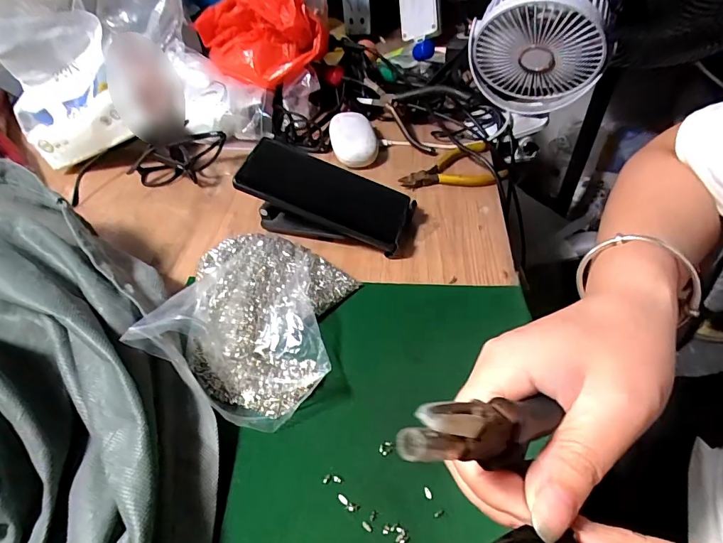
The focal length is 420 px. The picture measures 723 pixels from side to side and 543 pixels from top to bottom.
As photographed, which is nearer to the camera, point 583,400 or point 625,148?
point 583,400

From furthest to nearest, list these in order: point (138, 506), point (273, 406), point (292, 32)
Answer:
point (292, 32) → point (273, 406) → point (138, 506)

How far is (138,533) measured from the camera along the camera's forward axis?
0.22 meters

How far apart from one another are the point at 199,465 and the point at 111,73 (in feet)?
1.38

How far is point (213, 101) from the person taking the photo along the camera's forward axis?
1.769ft

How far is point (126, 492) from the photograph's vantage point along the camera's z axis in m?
0.23

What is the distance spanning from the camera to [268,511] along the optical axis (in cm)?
26.9

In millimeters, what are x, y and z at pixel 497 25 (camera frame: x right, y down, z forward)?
(153, -278, 476)

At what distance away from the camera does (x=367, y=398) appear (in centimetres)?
31.7

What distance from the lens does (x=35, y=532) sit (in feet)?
0.81

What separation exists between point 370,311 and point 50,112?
0.46m

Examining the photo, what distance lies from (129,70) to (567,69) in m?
0.50

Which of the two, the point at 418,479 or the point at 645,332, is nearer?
the point at 645,332

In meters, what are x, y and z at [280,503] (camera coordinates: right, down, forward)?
(-0.052, 0.150, 0.272)

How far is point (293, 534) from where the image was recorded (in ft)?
0.85

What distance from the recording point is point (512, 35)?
1.564ft

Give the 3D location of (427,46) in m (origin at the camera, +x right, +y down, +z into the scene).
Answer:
(0.089, -0.304, 0.569)

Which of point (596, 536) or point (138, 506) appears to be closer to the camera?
point (596, 536)

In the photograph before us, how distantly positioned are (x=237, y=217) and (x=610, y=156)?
1.19 meters

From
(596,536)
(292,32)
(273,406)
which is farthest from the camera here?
(292,32)

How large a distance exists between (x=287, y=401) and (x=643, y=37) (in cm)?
89.2

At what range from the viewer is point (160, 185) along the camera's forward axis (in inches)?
20.41

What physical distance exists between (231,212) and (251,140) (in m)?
0.14
